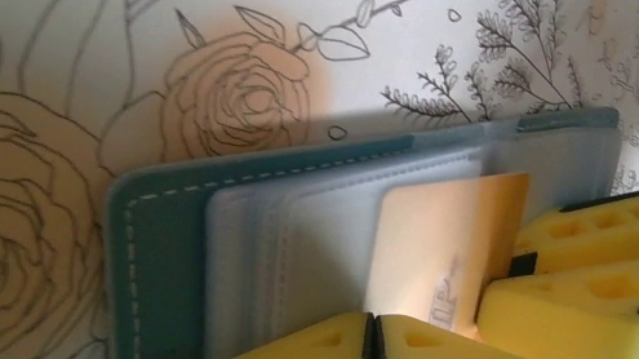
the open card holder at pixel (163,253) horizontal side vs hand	left
